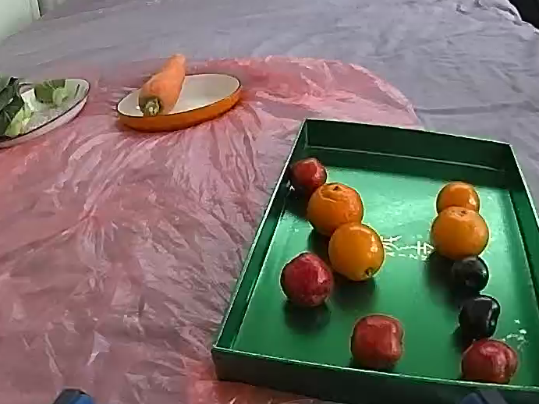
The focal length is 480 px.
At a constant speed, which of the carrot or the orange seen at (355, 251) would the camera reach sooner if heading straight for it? The orange
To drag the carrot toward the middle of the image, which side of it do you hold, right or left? Right
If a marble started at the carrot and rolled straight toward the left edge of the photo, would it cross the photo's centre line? No
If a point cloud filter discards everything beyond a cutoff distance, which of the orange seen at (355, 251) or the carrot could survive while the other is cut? The orange
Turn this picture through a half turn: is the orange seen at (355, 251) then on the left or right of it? Left
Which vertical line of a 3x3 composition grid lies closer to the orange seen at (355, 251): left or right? Right
